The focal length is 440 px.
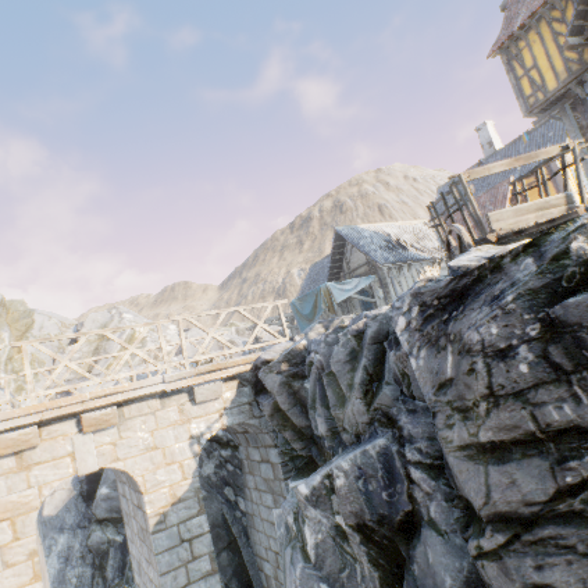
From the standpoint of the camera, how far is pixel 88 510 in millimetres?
19490

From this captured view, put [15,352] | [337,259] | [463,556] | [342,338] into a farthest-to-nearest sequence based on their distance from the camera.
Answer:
[15,352], [337,259], [342,338], [463,556]

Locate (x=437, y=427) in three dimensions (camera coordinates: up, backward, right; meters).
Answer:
(-1.57, -5.28, 1.68)

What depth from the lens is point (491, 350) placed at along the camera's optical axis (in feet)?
15.2

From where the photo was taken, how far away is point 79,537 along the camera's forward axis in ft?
60.8

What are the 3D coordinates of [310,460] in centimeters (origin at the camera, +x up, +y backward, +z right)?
(-357, -953, 34)

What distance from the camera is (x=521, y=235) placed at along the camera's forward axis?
22.0 feet

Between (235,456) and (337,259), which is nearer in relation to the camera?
(235,456)

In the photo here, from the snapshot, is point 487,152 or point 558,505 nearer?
point 558,505

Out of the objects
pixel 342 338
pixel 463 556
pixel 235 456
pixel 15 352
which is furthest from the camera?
pixel 15 352

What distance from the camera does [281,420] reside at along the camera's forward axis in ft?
30.0

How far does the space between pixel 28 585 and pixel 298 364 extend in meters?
5.99

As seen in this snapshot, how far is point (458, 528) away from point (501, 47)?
1934cm

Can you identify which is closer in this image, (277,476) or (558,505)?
(558,505)

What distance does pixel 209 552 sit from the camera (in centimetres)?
893

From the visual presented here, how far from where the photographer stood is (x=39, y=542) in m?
8.74

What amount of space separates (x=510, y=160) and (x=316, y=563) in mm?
6618

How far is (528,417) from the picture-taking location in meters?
4.40

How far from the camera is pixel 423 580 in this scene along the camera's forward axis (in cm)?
542

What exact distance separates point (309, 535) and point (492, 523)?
10.7 ft

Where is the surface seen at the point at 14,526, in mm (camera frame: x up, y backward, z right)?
(-4009, -7550, -4837)

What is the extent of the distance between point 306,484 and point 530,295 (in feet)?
14.6

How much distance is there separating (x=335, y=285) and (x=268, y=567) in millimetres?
12659
